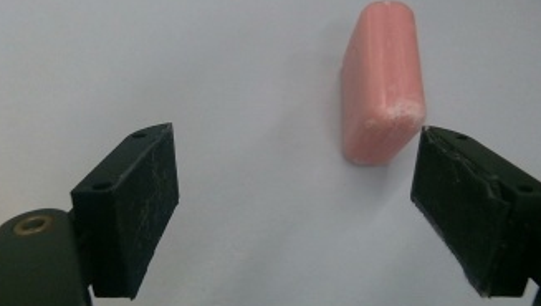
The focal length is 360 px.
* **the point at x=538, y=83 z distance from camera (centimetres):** 24
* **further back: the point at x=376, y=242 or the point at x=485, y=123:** point at x=485, y=123
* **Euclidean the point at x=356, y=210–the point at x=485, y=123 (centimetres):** 11
